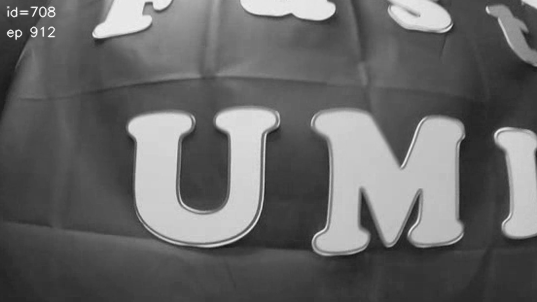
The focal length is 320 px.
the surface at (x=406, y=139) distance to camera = 56 cm.
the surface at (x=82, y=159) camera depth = 57 cm.
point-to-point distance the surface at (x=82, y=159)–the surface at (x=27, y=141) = 19 cm.
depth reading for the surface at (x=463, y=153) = 55 cm.
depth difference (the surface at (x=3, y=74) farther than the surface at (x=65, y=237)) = 8 cm.
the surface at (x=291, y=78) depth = 60 cm.
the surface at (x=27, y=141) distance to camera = 58 cm.
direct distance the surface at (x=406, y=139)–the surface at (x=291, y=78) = 26 cm.
